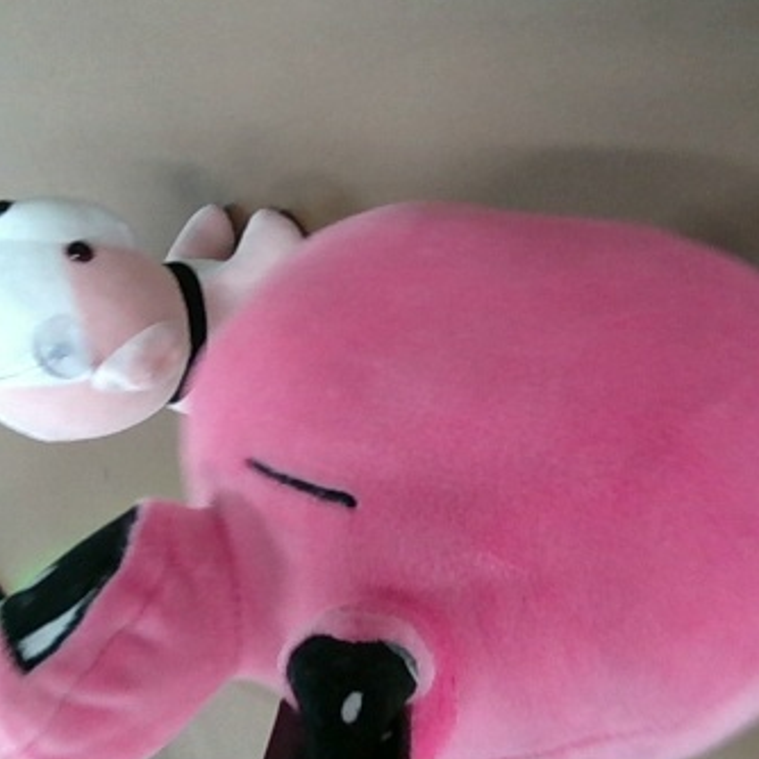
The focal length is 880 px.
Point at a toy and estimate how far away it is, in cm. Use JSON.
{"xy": [76, 335], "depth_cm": 37.5}
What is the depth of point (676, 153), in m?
0.325
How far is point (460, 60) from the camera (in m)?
0.364
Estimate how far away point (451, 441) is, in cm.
17.6
